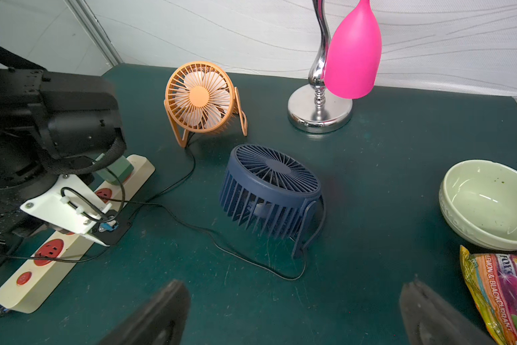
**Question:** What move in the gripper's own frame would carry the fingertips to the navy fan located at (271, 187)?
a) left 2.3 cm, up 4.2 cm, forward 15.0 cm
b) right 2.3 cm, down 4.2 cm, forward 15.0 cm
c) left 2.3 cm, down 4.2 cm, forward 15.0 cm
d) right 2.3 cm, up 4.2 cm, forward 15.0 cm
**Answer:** c)

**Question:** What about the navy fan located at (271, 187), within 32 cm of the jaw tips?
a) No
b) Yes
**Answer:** b)

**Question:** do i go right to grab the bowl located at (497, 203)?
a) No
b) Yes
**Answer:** b)

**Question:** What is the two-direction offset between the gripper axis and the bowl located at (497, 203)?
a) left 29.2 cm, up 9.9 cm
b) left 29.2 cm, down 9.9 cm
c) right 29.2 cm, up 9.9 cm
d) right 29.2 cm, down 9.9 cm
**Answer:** d)

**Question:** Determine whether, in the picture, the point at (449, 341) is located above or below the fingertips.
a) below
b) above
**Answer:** a)

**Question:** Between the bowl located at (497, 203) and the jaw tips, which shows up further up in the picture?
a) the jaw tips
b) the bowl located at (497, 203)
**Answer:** b)

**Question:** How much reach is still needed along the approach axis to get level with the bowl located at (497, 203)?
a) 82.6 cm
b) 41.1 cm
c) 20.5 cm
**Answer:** c)

